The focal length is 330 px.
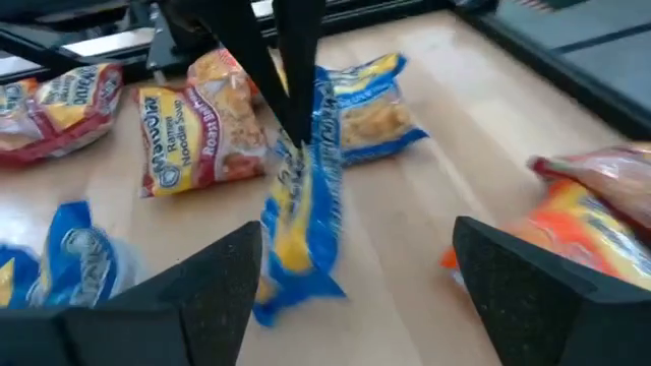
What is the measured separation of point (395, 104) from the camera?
0.965 ft

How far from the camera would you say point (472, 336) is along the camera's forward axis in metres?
0.191

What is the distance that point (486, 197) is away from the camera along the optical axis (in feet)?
0.831

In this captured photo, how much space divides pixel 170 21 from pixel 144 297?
45.5 centimetres

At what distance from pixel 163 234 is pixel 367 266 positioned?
16.5 centimetres

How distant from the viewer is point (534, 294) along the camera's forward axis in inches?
2.79

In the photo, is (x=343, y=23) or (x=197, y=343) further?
(x=343, y=23)

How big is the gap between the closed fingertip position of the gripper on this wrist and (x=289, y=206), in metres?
0.056

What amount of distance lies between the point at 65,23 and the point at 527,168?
30.9cm

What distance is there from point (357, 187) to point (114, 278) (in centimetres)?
18.0

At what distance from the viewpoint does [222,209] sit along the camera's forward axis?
0.908ft

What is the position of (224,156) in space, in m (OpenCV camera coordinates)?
(-0.085, -0.024, 0.280)

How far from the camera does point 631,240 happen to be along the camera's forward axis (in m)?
0.169

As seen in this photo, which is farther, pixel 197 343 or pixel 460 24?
pixel 460 24

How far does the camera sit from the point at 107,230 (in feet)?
0.910

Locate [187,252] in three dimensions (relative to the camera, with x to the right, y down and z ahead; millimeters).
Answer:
(-105, 52, 253)

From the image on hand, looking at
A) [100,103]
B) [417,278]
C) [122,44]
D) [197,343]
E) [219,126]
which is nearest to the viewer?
[197,343]

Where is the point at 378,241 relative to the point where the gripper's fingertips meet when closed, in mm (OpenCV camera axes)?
(28, 22, 130)

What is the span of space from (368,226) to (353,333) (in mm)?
78

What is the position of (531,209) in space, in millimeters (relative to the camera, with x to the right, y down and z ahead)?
(150, 19, 241)

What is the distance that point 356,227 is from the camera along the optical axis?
250mm

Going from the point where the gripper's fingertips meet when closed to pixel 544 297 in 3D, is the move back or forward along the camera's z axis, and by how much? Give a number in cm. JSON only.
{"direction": "back", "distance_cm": 4.1}

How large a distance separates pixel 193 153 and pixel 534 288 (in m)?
0.262

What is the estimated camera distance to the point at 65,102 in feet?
1.097

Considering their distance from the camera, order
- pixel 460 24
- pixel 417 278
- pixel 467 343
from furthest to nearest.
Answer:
pixel 460 24, pixel 417 278, pixel 467 343

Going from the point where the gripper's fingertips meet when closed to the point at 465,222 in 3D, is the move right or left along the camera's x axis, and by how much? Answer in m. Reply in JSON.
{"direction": "right", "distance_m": 0.032}

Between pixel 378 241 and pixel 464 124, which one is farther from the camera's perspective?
pixel 464 124
